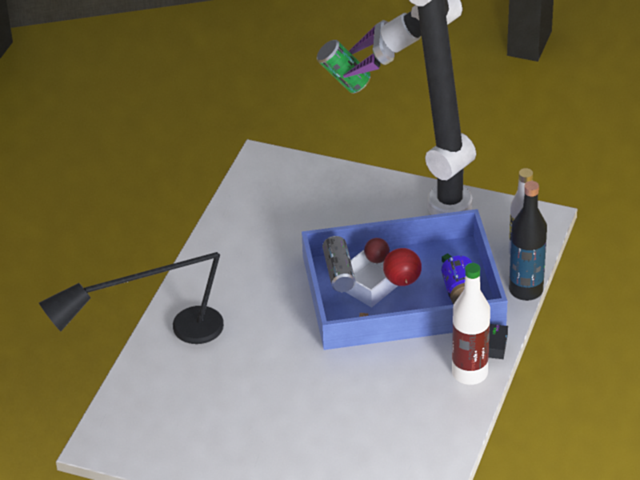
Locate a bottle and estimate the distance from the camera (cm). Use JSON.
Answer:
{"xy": [470, 330], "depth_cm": 422.0}

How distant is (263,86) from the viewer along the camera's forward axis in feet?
21.652

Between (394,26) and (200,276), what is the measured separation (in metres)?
0.709

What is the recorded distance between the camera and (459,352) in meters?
4.275

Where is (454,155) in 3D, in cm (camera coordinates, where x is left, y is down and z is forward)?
(-30.0, -18.8, 459.1)

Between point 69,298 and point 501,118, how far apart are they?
2.538m

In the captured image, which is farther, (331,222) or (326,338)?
(331,222)

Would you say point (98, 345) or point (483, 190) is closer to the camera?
point (483, 190)

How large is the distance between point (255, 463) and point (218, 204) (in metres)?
0.803

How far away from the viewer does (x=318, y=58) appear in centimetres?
470.5

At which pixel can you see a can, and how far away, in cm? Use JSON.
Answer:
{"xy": [342, 66], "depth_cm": 469.6}

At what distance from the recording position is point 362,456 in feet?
13.744

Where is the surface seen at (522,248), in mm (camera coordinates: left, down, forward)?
(-432, 18, 4408)

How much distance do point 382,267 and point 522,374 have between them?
1.165 m

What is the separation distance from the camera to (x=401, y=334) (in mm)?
4420

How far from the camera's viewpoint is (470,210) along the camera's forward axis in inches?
181.86

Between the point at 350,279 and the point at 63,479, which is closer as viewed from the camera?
the point at 350,279

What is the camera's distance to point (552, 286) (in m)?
5.883

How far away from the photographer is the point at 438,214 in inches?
184.86
